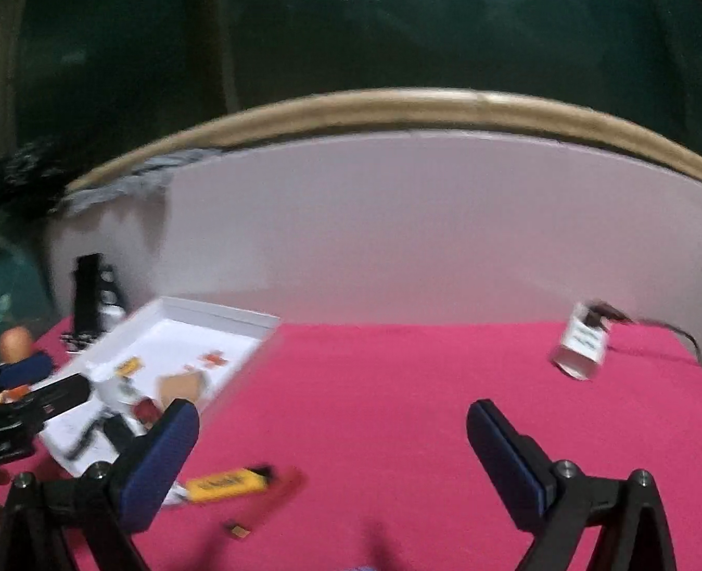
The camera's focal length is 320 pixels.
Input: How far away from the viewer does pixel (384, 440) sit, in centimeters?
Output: 26.3 cm
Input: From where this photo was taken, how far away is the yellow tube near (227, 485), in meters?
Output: 0.209 m
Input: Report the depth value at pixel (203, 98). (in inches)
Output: 17.0 in
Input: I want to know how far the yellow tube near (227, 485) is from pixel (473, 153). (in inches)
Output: 16.5 in
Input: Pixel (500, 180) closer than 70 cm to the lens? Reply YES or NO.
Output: YES
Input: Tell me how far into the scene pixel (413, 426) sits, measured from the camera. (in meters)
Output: 0.274 m
